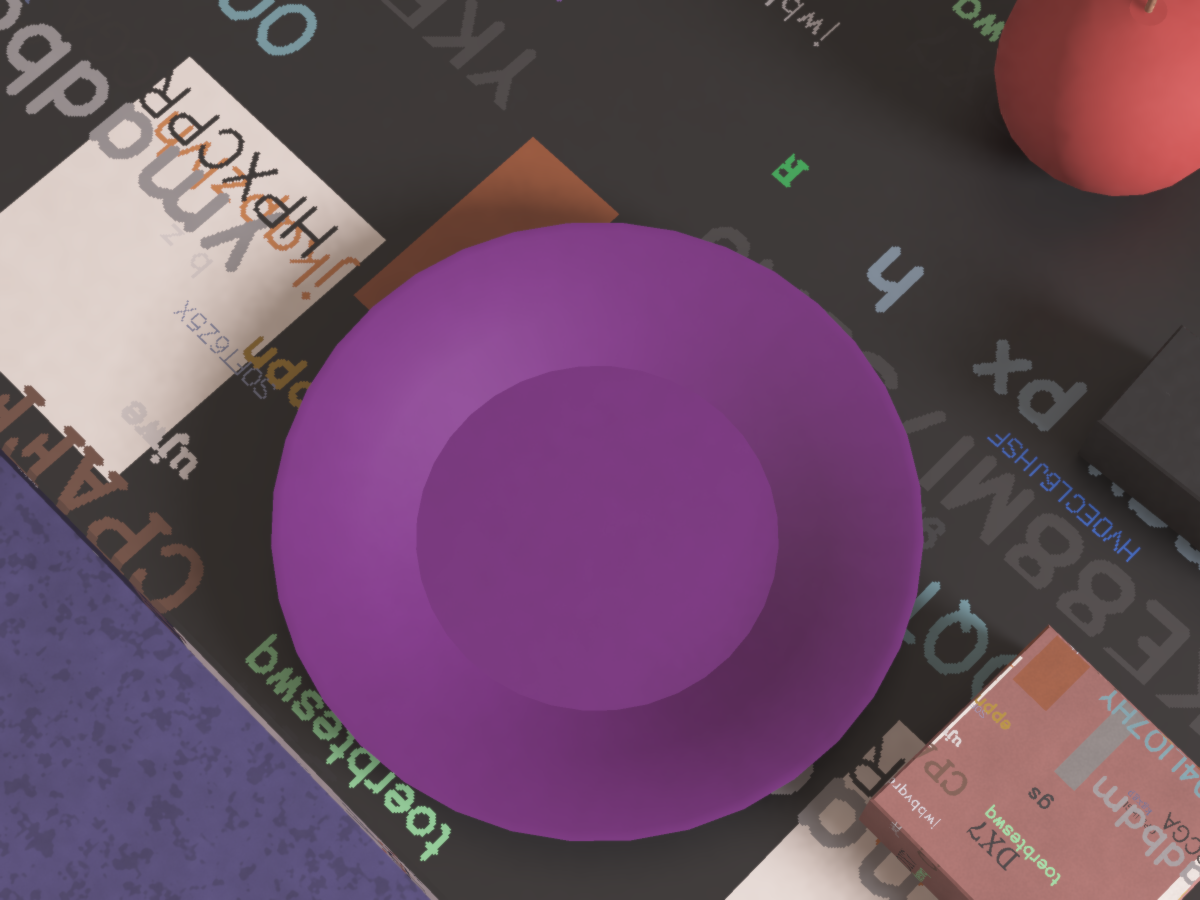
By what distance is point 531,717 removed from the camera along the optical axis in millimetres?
666

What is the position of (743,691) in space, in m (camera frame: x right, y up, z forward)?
(0.043, -0.072, 0.667)

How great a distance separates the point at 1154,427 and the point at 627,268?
16.9 cm

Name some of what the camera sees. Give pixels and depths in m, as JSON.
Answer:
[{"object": "plate", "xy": [597, 531], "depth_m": 0.689}]

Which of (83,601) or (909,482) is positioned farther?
(83,601)

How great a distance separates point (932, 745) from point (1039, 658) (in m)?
0.041

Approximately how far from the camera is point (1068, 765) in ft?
2.091

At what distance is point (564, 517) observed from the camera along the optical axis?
2.265 feet

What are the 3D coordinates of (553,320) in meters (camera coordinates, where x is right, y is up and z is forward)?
(-0.015, 0.041, 0.707)

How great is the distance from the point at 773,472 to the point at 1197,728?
0.149 meters

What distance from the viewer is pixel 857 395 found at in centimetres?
68.9

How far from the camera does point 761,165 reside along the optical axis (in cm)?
73.7

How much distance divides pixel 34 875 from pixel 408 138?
788 mm

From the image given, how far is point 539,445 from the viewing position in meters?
0.698

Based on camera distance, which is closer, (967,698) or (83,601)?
(967,698)

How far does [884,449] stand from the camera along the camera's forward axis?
26.88 inches

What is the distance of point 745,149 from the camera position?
0.739m
